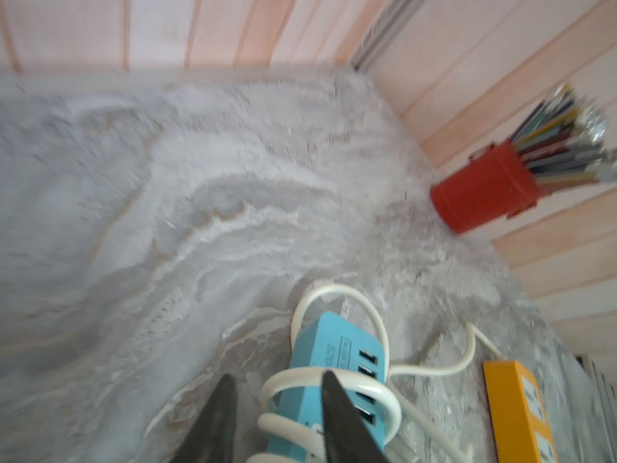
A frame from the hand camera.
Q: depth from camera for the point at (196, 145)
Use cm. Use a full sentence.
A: The camera is separated from the point at (196, 145) by 20.4 cm.
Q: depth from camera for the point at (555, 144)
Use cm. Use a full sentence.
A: The camera is separated from the point at (555, 144) by 34.0 cm.
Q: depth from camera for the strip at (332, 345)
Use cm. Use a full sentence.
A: The camera is separated from the strip at (332, 345) by 14.7 cm.
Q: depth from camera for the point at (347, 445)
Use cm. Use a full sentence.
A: The camera is separated from the point at (347, 445) by 6.7 cm.
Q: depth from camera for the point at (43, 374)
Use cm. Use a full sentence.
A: The camera is separated from the point at (43, 374) by 10.0 cm.
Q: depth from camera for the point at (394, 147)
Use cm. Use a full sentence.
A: The camera is separated from the point at (394, 147) by 46.0 cm.
